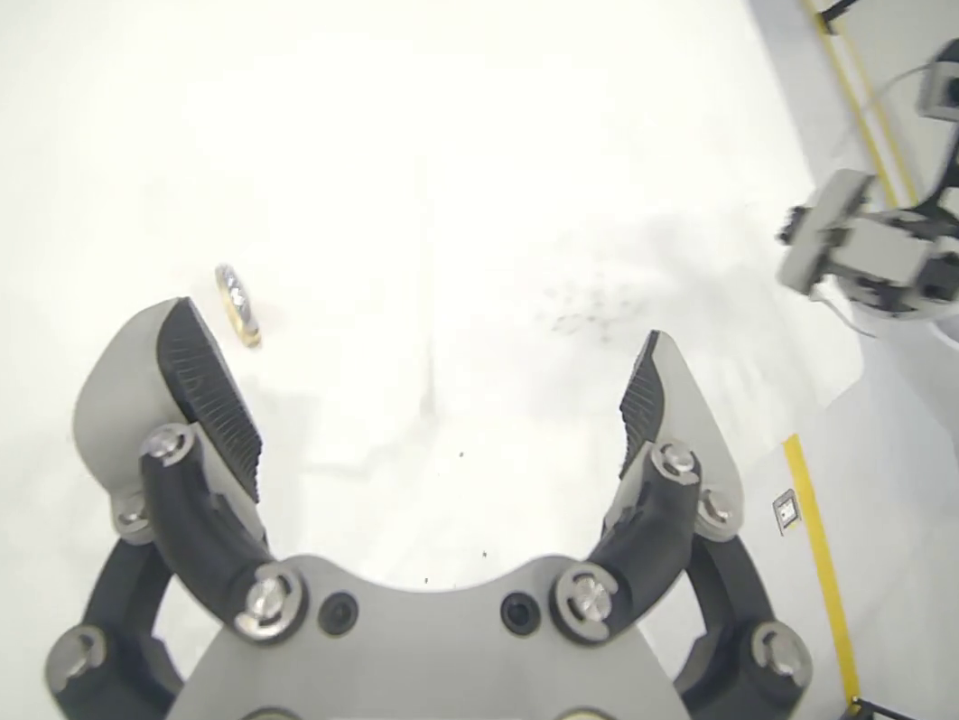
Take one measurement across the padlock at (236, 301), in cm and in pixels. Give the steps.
Physical size ≈ 5.3 cm
Edge pixels: (223, 262), (252, 348)
Apparent size = √((252 − 223)² + (348 − 262)²) = 91 px
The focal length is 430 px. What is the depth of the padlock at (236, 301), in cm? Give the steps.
Distance from the camera = focal length × physical size / apparent size = 430 × 5.3 / 91 = 25.0 cm
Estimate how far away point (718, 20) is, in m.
0.510
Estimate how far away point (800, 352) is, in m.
0.489
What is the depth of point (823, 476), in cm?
150.6
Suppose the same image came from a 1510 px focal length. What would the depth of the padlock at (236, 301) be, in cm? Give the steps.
Distance from the camera = focal length × physical size / apparent size = 1510 × 5.3 / 91 = 87.9 cm
